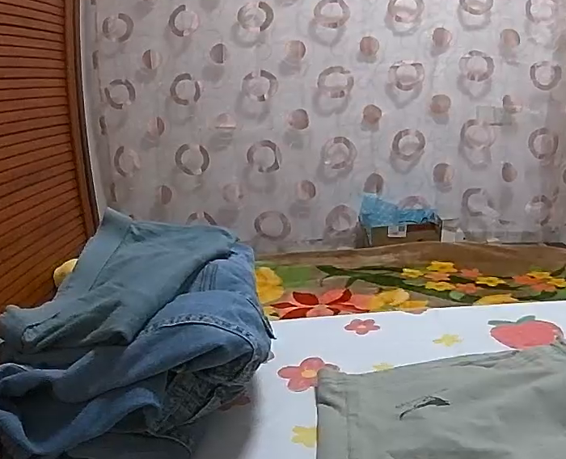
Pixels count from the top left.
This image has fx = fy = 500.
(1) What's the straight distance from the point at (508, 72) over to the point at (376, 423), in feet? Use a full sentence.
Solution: The real-world distance between the point at (508, 72) and the point at (376, 423) is approximately 7 ft.
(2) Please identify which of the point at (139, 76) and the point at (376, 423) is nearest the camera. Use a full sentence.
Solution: Between the point at (139, 76) and the point at (376, 423), the lens is nearest to the point at (376, 423).
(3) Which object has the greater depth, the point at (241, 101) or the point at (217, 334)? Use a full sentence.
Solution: Out of the point at (241, 101) and the point at (217, 334), the one further from the camera is the point at (241, 101).
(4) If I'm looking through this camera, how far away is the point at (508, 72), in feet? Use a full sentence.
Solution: The point at (508, 72) has a depth from the camera of 7 ft.
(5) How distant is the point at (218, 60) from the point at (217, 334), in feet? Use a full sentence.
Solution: Going straight from the point at (217, 334) to the point at (218, 60) covers 7 ft.
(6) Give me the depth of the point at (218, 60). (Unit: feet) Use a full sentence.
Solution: The point at (218, 60) is at a depth of 7 ft.
